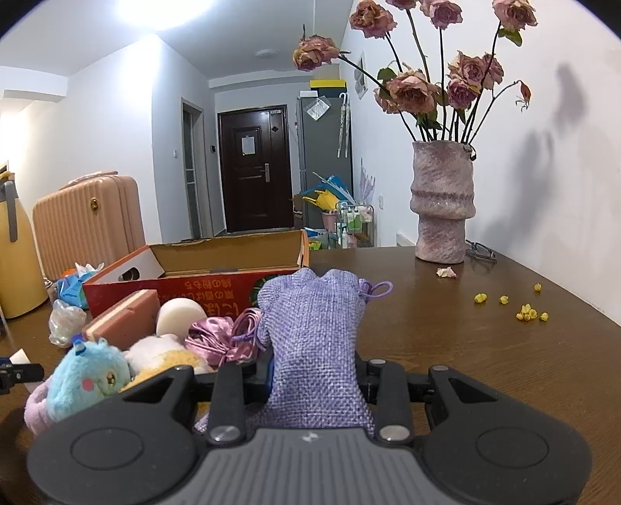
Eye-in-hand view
Operator: From where this photo was taken, how far away is the point at 401,231, in inches? Roughly is fine.
Robot: 59 inches
Operator: Could you estimate how much farther the point at 166,188 is from the camera than the point at 471,185, in inches? Roughly is fine.
Robot: 90 inches
Operator: For the purple burlap drawstring pouch at 316,338 and the point at 304,145, whose distance to the camera is larger?
Robot: The point at 304,145
Operator: how far away is the point at 510,377 from the camera in this shot
I need it in inches. Roughly is fine.
Robot: 9 inches
Operator: What margin of depth does the point at 153,74 have over the point at 76,372, in inches? Roughly is fine.
Robot: 77 inches
Operator: Please estimate how far the purple burlap drawstring pouch at 316,338 lies from the point at 510,377. I need it in inches. Roughly is fine.
Robot: 9 inches
